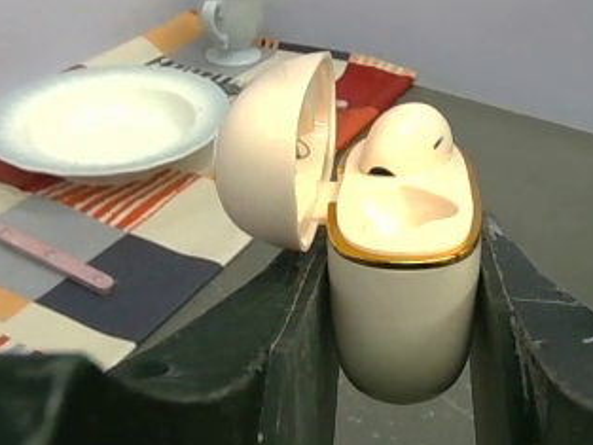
> Estimate the real-world distance between the charging case at pixel (404, 237) and the white earbud at pixel (410, 142). (in millimeters) Reply in plain English.
From the charging case at pixel (404, 237) to the white earbud at pixel (410, 142) it is 21 millimeters.
> How wide do my fingers need to spread to hold the white earbud at pixel (410, 142) (millimeters)? Reply in plain English.
The real-world width of the white earbud at pixel (410, 142) is close to 14 millimeters.
> How far away from the viewer does the white earbud at pixel (410, 142) sit (millimeters)? Reply in plain English.
The depth of the white earbud at pixel (410, 142) is 117 millimeters.
